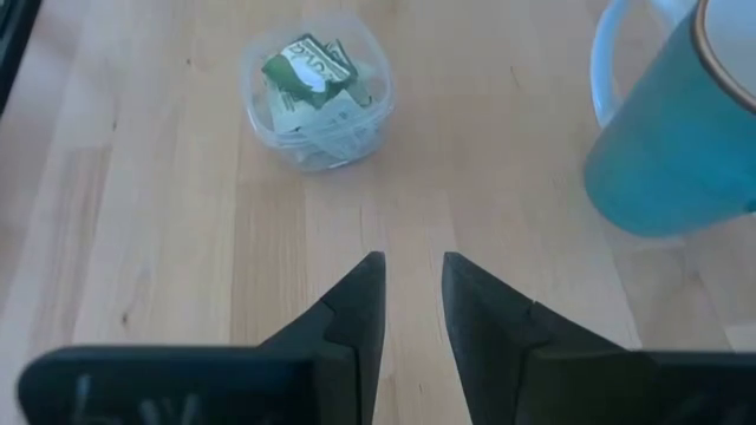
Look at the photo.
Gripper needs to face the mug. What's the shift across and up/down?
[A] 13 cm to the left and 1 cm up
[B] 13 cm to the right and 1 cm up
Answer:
[B] 13 cm to the right and 1 cm up
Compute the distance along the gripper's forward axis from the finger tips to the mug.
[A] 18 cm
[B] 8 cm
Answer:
[B] 8 cm
